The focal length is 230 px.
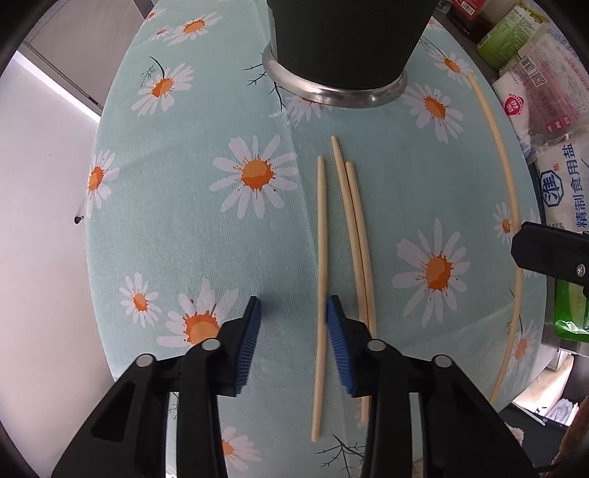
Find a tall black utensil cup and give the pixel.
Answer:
(342, 44)

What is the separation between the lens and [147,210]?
0.13m

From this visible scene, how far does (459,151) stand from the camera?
0.14 m

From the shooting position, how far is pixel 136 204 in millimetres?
132

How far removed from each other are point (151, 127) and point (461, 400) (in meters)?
0.24

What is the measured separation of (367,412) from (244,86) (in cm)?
25.3

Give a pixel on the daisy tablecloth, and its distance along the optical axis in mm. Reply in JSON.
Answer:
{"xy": [183, 221], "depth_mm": 131}

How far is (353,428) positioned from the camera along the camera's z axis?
0.12m

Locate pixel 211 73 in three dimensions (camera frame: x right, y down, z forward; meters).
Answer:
(-0.070, -0.142, 0.138)

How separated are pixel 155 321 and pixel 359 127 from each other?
19.1 centimetres

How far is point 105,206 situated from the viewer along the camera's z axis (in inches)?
5.19

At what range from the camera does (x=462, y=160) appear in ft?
0.44

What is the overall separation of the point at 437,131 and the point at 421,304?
13.1 cm

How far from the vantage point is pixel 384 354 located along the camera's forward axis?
0.231 feet

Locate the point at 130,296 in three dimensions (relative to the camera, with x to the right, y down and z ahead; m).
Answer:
(-0.118, 0.036, 0.128)

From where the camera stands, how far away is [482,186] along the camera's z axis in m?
0.13
